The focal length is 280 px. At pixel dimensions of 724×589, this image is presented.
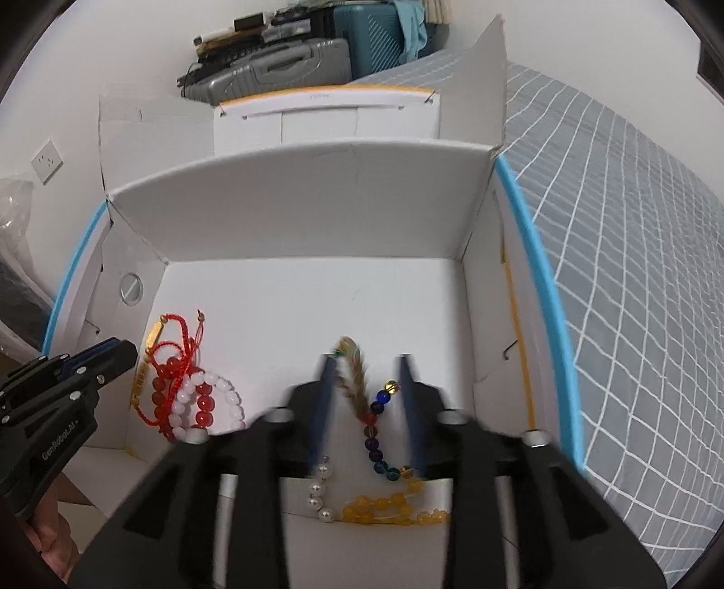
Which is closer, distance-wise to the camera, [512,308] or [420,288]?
[512,308]

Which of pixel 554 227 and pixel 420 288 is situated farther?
pixel 554 227

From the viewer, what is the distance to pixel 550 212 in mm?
303

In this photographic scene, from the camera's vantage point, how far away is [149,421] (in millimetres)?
177

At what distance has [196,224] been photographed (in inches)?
8.24

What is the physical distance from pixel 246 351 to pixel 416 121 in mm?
351

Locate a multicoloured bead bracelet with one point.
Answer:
[371,444]

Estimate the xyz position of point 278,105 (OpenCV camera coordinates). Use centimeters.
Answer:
(-13.0, -27.4, 31.9)

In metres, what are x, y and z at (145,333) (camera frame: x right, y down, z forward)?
(-0.239, 0.040, 0.224)

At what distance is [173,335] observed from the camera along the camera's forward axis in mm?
221

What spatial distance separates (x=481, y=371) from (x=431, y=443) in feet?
0.41

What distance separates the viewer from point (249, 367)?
0.21m

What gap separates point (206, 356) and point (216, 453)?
0.18m

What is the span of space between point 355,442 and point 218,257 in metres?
0.22

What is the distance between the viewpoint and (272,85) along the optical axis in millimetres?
493

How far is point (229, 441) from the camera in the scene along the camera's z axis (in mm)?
68

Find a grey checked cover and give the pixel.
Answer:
(633, 272)

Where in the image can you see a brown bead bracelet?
(354, 375)

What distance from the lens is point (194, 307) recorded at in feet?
0.77

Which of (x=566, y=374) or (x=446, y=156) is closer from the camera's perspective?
(x=566, y=374)
